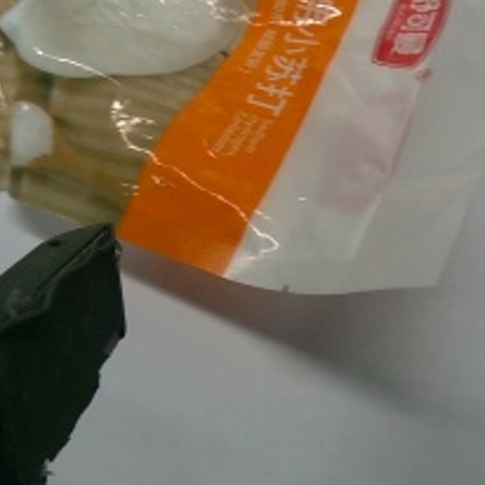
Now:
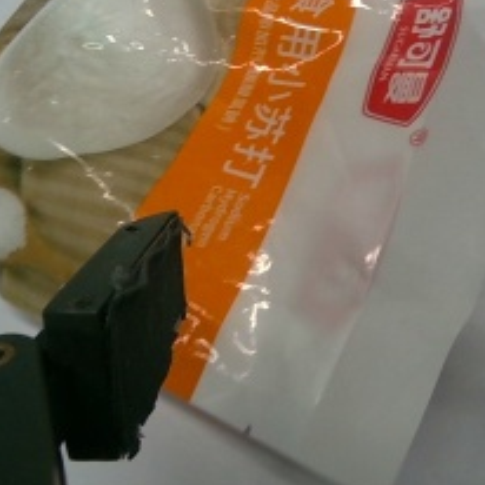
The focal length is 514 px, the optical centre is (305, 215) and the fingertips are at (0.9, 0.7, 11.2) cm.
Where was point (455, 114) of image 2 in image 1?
[453, 59]
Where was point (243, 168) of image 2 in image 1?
[265, 101]
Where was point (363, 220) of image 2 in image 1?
[379, 132]
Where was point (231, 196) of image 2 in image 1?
[256, 120]
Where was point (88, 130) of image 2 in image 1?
[119, 59]
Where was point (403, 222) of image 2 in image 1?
[414, 134]
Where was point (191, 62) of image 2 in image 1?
[216, 18]
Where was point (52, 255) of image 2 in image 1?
[81, 159]
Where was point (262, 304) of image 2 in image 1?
[290, 198]
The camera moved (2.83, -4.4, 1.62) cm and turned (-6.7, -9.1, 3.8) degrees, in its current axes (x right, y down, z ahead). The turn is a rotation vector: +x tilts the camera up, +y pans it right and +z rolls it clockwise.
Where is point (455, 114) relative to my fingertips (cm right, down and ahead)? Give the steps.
Match in image 1: (453, 59)
Lens distortion: small
With the camera's turn undone = (453, 59) rotated by (6.7, 9.1, -3.8) degrees = (542, -35)
Parallax in y = -35 - 114 = -149 px
Pixels from centre = -35 - 215 = -250 px
Depth = (focal length * move down - pixels from centre * move ahead) / parallax = (514 * (-4.4) - (-250) * 1.62) / (-149) = (-2261.6 - (-405)) / (-149) = -1856.6 / (-149) = 12.5 cm
Right of the camera = (x - centre x) * depth / focal length = (455 - 305) * 12.5 / 514 = 3.6 cm
Down from the camera = (y - centre y) * depth / focal length = (114 - 215) * 12.5 / 514 = -2.5 cm
Offset = (right, down, depth) - fingertips = (3.6, -2.5, 12.5) - (0.9, 0.7, 11.2) = (2.7, -3.2, 1.3) cm
Would closing now pinch that exact spot? no
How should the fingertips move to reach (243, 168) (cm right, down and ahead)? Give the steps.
Match in image 1: (265, 101)
Lens distortion: small
With the camera's turn undone = (265, 101) rotated by (6.7, 9.1, -3.8) degrees = (337, 36)
Parallax in y = 36 - 168 = -132 px
Pixels from centre = 36 - 215 = -179 px
Depth = (focal length * move down - pixels from centre * move ahead) / parallax = (514 * (-4.4) - (-179) * 1.62) / (-132) = (-2261.6 - (-289.98)) / (-132) = -1971.62 / (-132) = 14.9 cm
Right of the camera = (x - centre x) * depth / focal length = (243 - 305) * 14.9 / 514 = -1.8 cm
Down from the camera = (y - centre y) * depth / focal length = (168 - 215) * 14.9 / 514 = -1.4 cm
Offset = (right, down, depth) - fingertips = (-1.8, -1.4, 14.9) - (0.9, 0.7, 11.2) = (-2.7, -2.1, 3.7) cm
Would closing now pinch that exact spot? no
